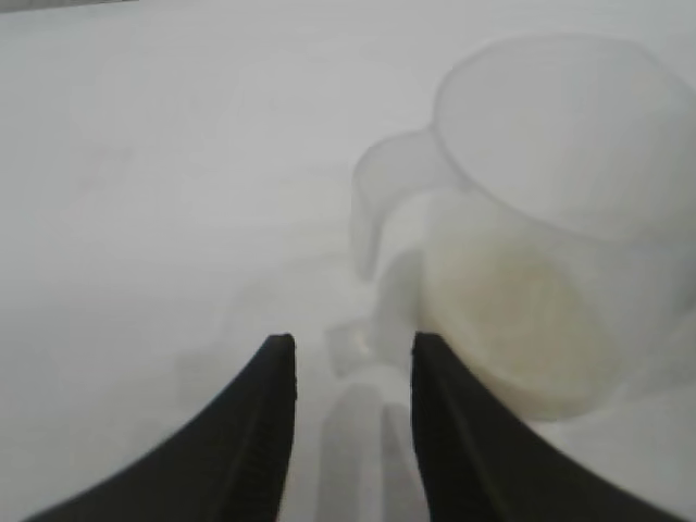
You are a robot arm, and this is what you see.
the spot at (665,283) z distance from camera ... 19.5cm
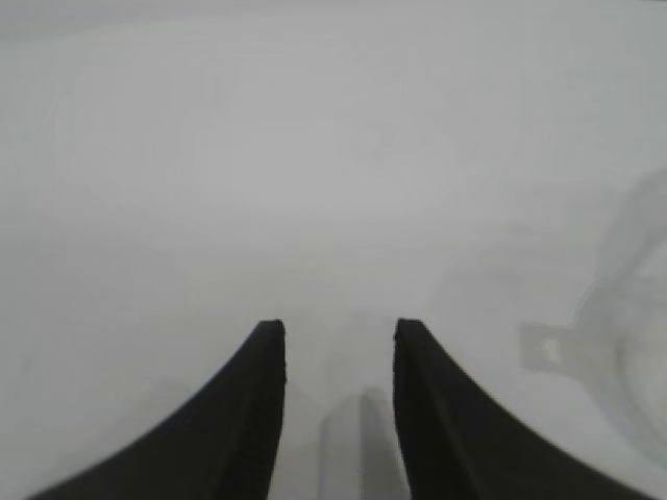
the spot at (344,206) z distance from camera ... 22.5cm
